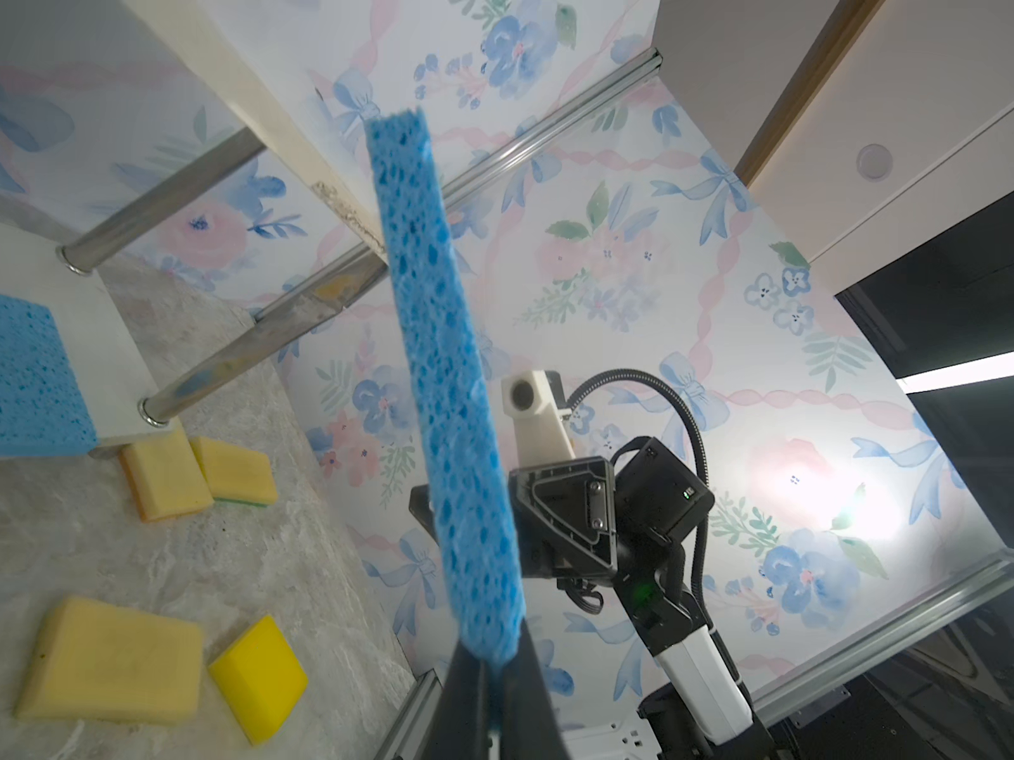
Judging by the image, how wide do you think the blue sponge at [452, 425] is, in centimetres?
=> 1.3 centimetres.
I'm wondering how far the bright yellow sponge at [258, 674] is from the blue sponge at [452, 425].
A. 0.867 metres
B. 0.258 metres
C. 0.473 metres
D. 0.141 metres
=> C
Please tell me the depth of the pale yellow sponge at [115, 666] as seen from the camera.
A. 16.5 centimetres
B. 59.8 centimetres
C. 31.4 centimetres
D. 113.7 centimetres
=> C
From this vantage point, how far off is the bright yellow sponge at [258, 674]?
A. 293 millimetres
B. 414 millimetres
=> B
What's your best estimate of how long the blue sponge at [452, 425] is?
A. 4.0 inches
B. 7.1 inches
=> A
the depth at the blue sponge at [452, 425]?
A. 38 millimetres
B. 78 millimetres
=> B
